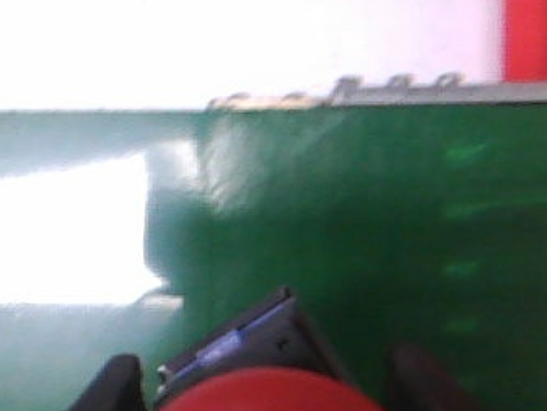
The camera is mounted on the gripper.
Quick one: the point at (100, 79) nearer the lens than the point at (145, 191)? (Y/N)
N
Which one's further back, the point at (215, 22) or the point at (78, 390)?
The point at (215, 22)
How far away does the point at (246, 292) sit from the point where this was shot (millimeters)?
210 millimeters
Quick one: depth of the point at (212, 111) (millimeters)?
211 millimeters
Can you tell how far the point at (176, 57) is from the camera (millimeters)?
282 millimeters
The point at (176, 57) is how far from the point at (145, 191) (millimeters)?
88 millimeters
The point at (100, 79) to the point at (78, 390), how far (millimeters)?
118 millimeters
